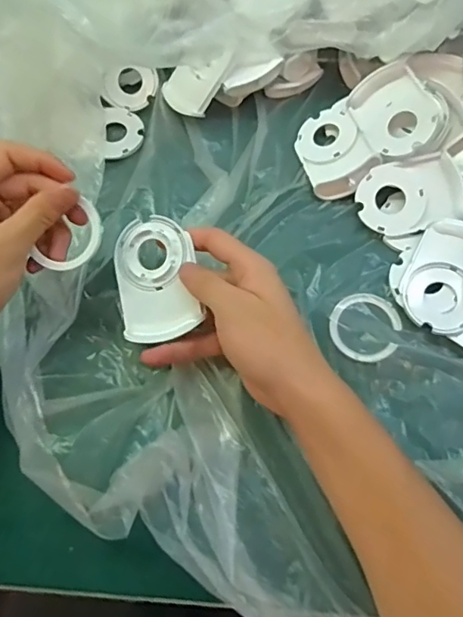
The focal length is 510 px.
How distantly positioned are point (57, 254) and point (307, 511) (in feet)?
0.745

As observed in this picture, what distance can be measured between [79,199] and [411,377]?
0.249 meters

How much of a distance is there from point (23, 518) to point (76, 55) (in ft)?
1.121

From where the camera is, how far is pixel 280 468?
1.123 ft

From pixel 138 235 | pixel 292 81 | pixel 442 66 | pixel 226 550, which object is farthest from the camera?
pixel 292 81

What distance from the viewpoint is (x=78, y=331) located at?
1.290ft

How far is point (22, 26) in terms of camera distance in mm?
383

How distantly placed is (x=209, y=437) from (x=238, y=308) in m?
0.090

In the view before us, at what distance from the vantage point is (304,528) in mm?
330

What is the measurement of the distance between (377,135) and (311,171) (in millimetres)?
61

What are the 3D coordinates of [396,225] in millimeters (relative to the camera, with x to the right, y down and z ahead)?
(129, -66, 390)

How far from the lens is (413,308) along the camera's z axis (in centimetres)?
36.4

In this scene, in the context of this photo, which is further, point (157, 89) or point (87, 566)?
point (157, 89)

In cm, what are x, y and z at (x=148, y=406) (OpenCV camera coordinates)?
(-5.6, 6.4, 36.3)

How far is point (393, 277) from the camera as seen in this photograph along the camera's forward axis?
1.235 ft

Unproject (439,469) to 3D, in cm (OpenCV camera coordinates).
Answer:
(12.6, 9.5, 31.7)

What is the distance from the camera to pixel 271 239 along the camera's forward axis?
40.4cm

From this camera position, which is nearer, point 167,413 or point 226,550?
point 226,550

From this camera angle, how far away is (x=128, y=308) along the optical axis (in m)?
0.357

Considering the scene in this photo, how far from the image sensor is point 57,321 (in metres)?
0.382

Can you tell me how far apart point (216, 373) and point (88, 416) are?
9.1 cm

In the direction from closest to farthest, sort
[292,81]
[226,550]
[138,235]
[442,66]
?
[226,550]
[138,235]
[442,66]
[292,81]
